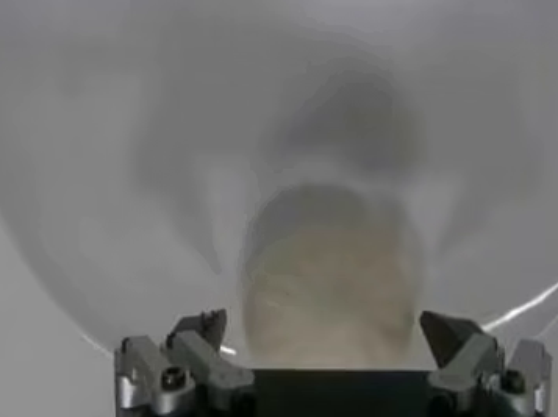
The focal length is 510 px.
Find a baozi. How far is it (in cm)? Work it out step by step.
Position in the image: (330, 283)
Edge pixels: (241, 276), (418, 276)
Apparent size = 418 - 241 = 177 px
True size: about 9.1 cm
Depth = focal length * true size / apparent size = 510 * 9.1 / 177 = 26.2 cm
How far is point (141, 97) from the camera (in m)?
0.24
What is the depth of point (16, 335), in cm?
24.9
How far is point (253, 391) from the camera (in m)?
0.15
